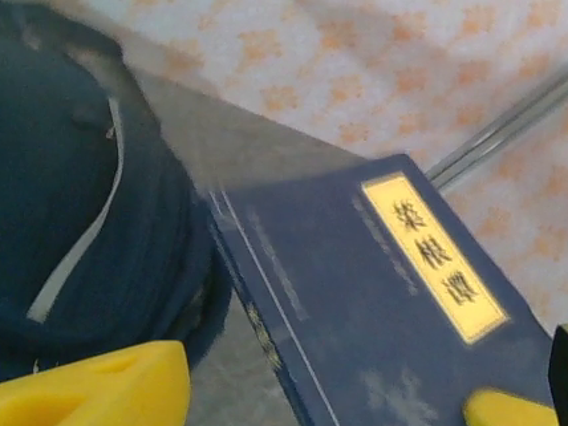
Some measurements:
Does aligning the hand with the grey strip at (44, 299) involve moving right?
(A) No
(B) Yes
A
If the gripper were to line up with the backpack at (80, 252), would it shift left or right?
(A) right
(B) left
B
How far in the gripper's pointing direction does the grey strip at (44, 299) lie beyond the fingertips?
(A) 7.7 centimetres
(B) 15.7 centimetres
B
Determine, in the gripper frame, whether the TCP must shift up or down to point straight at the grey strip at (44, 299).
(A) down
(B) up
A
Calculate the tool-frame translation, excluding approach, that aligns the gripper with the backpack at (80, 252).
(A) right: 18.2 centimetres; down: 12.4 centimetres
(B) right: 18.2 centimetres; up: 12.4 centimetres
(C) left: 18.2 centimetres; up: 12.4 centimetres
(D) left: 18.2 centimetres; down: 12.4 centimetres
D
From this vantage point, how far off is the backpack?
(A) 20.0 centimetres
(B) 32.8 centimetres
B
